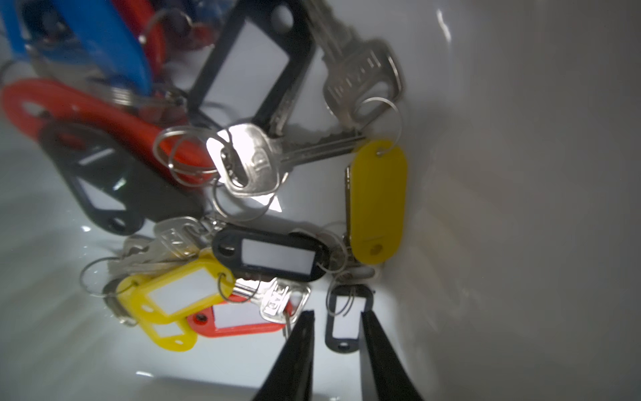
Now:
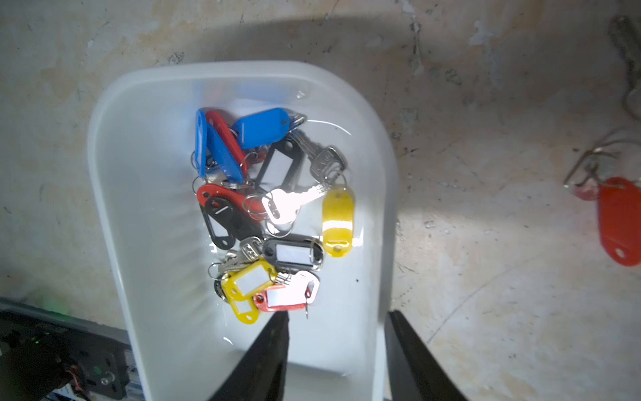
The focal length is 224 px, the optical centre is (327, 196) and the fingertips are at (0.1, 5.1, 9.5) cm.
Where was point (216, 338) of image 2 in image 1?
[120, 369]
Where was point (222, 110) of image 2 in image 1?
out of view
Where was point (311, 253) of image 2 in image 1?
[309, 257]
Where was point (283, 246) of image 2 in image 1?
[255, 242]
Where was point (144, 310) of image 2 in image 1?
out of view
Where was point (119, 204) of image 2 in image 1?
out of view
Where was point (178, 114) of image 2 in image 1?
out of view
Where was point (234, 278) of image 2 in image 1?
[147, 289]
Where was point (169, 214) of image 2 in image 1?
out of view
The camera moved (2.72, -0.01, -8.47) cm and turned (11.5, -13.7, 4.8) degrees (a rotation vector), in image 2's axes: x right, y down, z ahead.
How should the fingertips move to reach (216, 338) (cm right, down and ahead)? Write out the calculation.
Match in image 1: (120, 369)
Lens distortion: small
With the camera's turn undone = (120, 369) rotated by (-11.5, 13.7, -4.8) degrees = (191, 429)
Disparity in y = 429 - 338 = 91 px
Pixels from centre = 429 - 196 = 233 px
Depth = (focal length × move down - pixels from centre × move ahead) / disparity = (224 × (-0.01) - 233 × (-8.47)) / 91 = (-2.24 - (-1973.51)) / 91 = 1971.27 / 91 = 21.7 cm
Right of the camera ≈ -10.7 cm
Down from the camera ≈ 12.9 cm
Offset = (right, down, depth) - fingertips = (-10.7, 12.9, 21.7) - (0.1, 5.1, 9.5) = (-10.8, 7.8, 12.2) cm
Between the fingers? no
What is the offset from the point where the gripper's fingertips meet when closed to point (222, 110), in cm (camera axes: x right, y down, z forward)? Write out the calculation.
Match in image 1: out of view, so can't triangulate
Estimated depth ≈ 15.5 cm
Right of the camera ≈ -7.3 cm
Down from the camera ≈ -5.6 cm
Offset = (right, down, depth) - fingertips = (-7.3, -5.6, 15.5) - (0.1, 5.1, 9.5) = (-7.4, -10.7, 6.0) cm
Between the fingers? no
